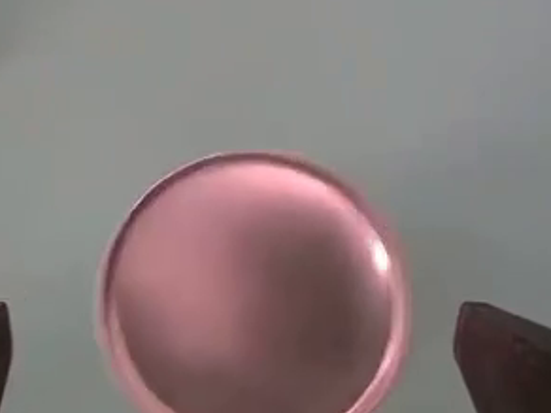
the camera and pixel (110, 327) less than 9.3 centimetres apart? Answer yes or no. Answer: No.
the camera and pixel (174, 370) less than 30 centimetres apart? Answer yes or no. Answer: Yes.
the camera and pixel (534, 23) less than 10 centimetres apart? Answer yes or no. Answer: No.
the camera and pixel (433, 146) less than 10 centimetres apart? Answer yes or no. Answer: No.
